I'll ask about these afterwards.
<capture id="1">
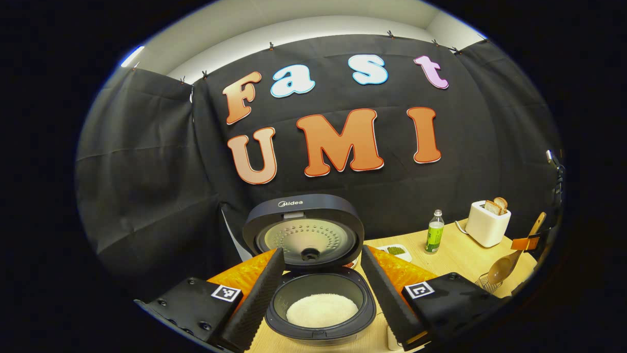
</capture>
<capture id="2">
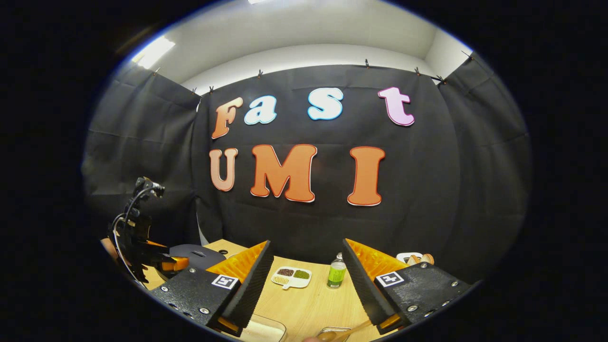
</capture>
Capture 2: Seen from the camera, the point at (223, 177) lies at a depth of 83.8 centimetres.
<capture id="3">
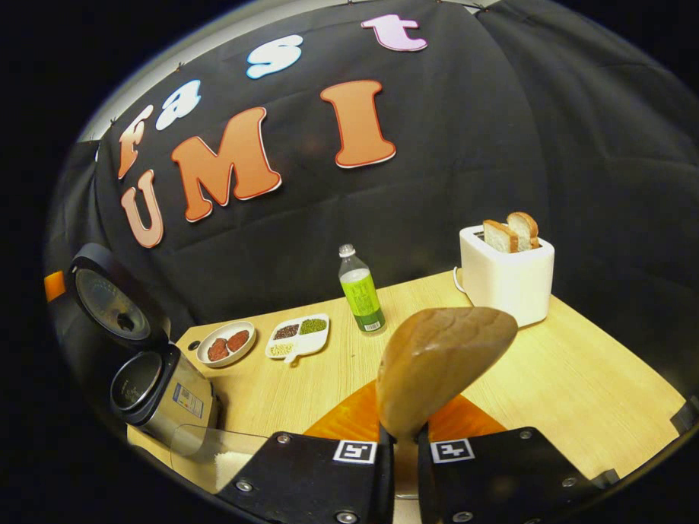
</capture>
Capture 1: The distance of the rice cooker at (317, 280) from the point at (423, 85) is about 101.1 centimetres.
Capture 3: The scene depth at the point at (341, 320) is 56.1 centimetres.
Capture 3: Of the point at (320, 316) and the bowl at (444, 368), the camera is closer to the bowl at (444, 368).
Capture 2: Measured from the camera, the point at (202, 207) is 88.6 centimetres away.
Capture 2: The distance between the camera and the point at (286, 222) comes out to 72.6 centimetres.
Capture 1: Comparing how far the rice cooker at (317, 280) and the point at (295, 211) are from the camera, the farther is the rice cooker at (317, 280).
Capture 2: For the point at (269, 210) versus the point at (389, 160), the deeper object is the point at (269, 210).
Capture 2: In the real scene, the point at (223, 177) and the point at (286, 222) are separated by 50.0 centimetres, point to point.
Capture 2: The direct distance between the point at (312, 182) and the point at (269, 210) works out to 28.9 centimetres.
